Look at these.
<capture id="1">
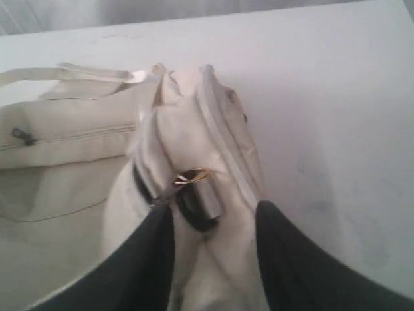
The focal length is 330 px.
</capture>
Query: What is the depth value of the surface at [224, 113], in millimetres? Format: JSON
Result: {"value_mm": 262}
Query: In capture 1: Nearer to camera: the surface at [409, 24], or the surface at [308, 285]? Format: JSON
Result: {"value": "surface at [308, 285]"}
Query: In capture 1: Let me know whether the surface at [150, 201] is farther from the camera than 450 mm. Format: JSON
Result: {"value": false}
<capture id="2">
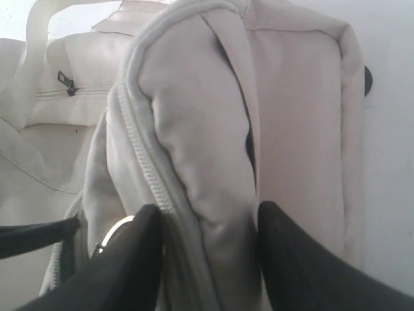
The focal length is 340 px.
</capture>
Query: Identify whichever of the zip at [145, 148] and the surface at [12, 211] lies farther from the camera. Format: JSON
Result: {"value": "surface at [12, 211]"}
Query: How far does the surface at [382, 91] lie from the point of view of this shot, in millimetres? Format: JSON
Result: {"value_mm": 230}
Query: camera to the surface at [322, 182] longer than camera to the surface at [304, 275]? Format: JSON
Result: {"value": true}
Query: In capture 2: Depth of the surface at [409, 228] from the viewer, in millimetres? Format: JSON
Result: {"value_mm": 204}
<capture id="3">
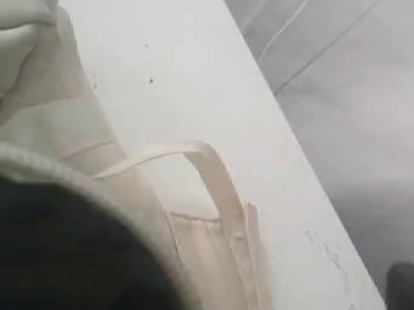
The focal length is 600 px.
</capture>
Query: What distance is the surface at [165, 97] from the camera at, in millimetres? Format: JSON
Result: {"value_mm": 486}
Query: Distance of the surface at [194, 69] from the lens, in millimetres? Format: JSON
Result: {"value_mm": 514}
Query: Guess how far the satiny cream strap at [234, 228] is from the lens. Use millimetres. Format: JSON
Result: {"value_mm": 444}
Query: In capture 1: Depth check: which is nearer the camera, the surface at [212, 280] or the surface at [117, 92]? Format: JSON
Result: {"value": "surface at [212, 280]"}
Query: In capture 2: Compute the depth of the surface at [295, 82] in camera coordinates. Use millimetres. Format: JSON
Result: {"value_mm": 241}
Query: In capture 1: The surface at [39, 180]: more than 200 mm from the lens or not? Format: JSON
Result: {"value": true}
